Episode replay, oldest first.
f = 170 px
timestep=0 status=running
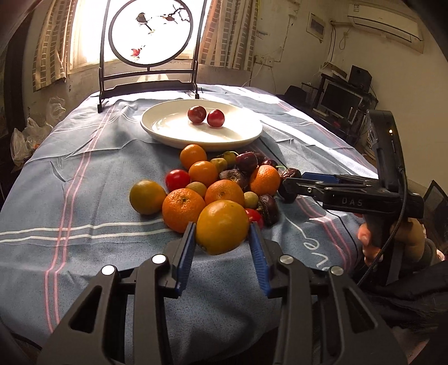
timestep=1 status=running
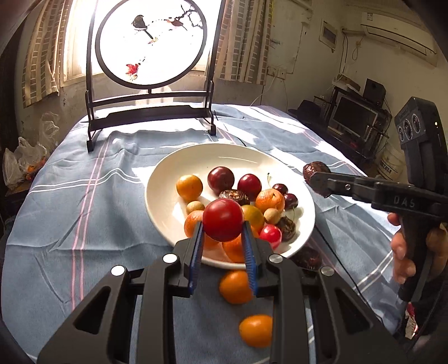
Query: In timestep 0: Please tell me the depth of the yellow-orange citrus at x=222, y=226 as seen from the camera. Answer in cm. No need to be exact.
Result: 11
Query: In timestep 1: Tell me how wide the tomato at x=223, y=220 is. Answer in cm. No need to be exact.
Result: 3
